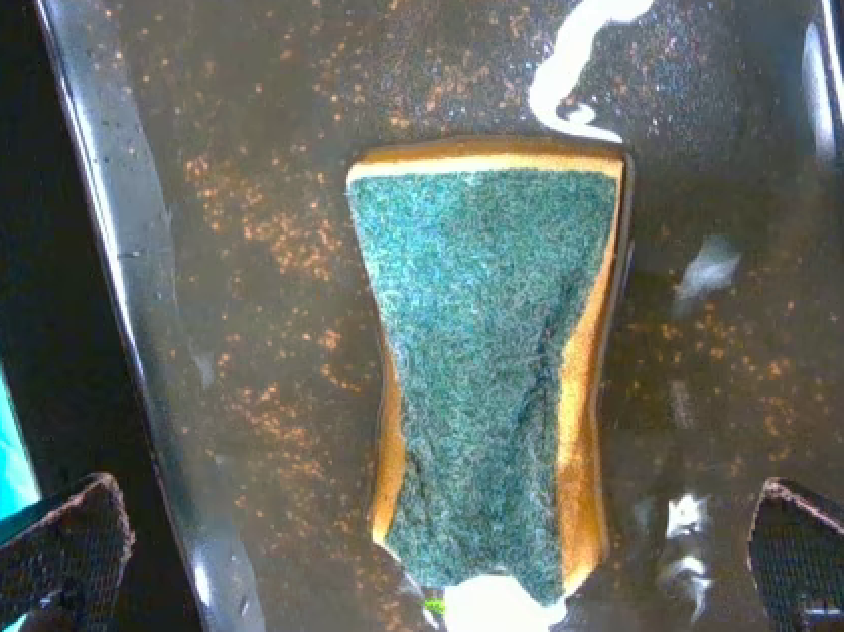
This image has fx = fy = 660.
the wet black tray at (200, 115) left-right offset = 2.3 inches left.
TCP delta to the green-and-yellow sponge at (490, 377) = 0.4 inches right, 0.0 inches up and 1.4 inches forward.
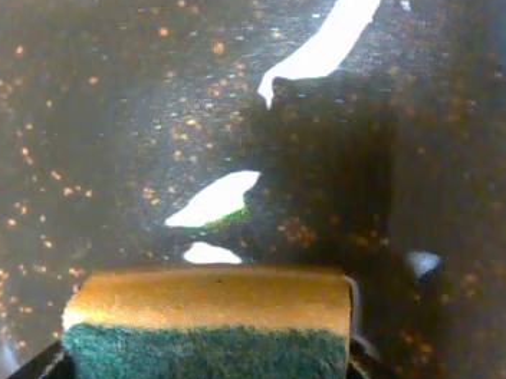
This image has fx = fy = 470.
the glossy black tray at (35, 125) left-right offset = 1.5 inches left.
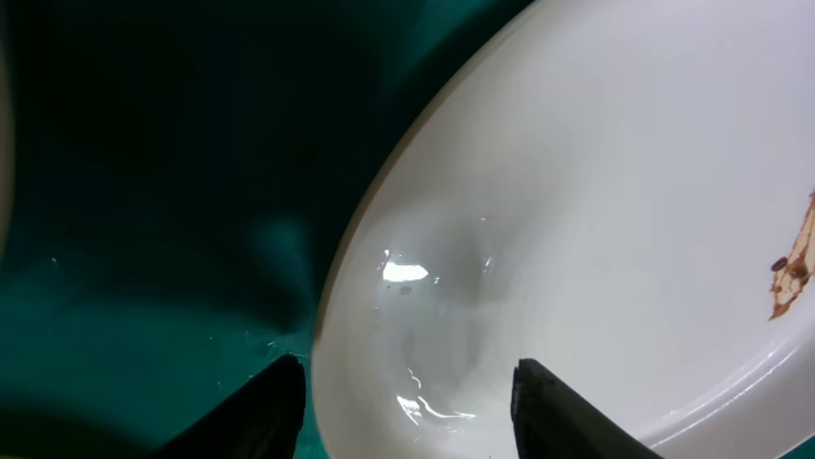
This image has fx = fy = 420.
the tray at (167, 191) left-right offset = 1.9 inches left.
